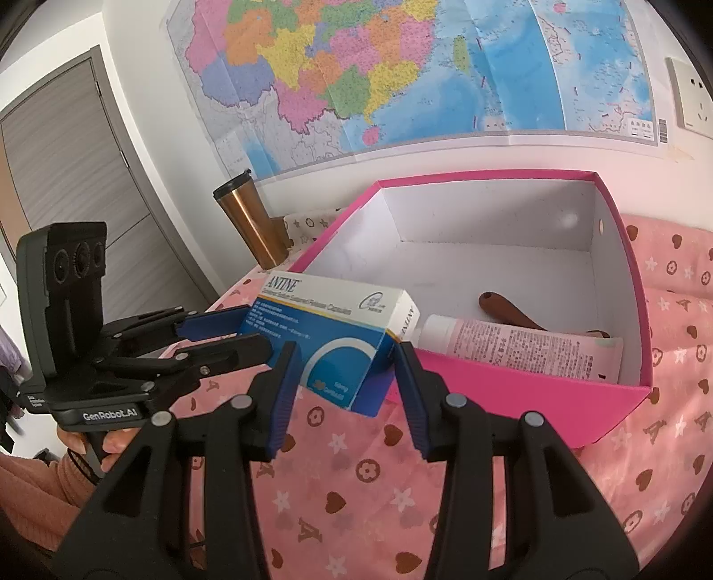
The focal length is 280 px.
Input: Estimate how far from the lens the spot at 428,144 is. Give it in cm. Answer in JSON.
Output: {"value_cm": 32.6}
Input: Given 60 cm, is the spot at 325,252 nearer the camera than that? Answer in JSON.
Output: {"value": true}
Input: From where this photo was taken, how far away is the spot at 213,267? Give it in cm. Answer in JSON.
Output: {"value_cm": 139.0}
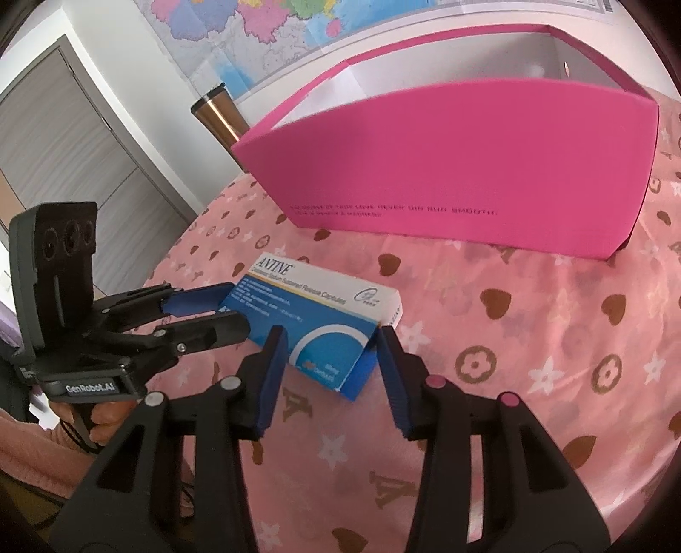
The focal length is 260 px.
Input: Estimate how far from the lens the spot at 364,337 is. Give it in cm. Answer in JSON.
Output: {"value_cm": 11.7}
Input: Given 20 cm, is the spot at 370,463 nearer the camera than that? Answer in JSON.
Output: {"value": true}
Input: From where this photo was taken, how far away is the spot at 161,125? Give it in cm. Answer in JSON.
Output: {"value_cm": 83.5}
